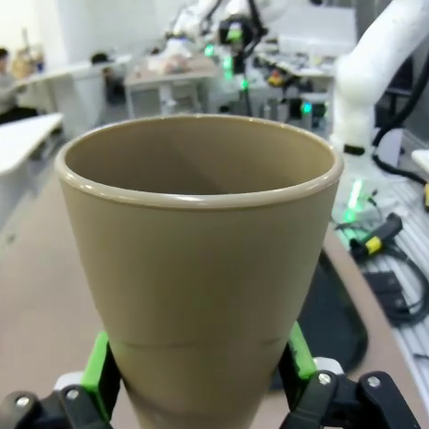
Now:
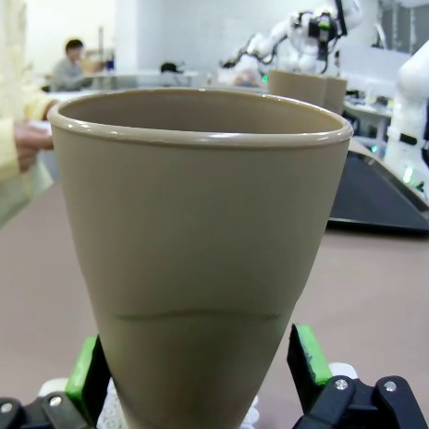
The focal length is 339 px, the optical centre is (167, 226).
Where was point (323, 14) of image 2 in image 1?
[232, 19]
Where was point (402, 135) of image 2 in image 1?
[347, 146]
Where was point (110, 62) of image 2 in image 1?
[40, 63]
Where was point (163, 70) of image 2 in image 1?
[94, 62]
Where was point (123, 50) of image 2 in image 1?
[51, 47]
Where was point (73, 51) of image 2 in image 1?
out of view
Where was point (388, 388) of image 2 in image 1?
on the gripper
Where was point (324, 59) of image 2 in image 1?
[244, 73]
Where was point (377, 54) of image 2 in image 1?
[317, 12]
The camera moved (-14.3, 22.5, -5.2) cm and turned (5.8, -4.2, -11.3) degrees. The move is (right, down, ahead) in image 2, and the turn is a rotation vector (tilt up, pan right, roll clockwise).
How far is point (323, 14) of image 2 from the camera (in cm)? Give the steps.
Same point in image 1: (232, 19)
Lens distortion: too large to triangulate
Estimated depth ≈ 71.5 cm
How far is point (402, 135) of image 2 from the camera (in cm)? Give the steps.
Same point in image 1: (347, 146)
Lens distortion: too large to triangulate
Estimated depth ≈ 76.0 cm
